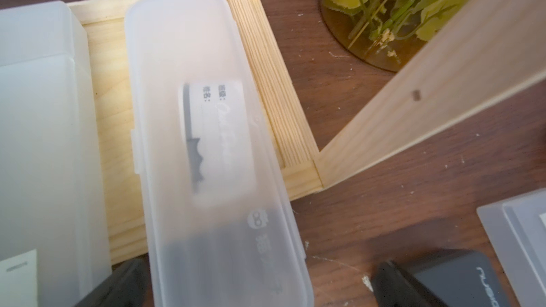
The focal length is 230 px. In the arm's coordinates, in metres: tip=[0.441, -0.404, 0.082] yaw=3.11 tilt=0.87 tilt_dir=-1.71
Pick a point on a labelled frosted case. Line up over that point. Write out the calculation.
Labelled frosted case: pixel (228, 268)
Going straight down, the gripper lands at: (255, 255)
Error right in the picture ≈ -0.014 m
Error up in the picture ≈ -0.005 m
Picture right, in the arm's axes = (cos(yaw), sin(yaw)) = (cos(3.11), sin(3.11)) = (-1.000, 0.032)
Picture up, in the arm's axes = (-sin(yaw), cos(yaw)) = (-0.032, -1.000)
Move = error right × picture right + error up × picture up = -0.014 × (-1.000, 0.032) + (-0.005) × (-0.032, -1.000) = (0.014, 0.005) m
Goal = tip + move = (0.441, -0.404) + (0.014, 0.005) = (0.455, -0.399) m
Distance to move = √(0.014² + 0.005²) = 0.015 m
Lined up already (within 0.02 m)? 0.015 < 0.02, so yes
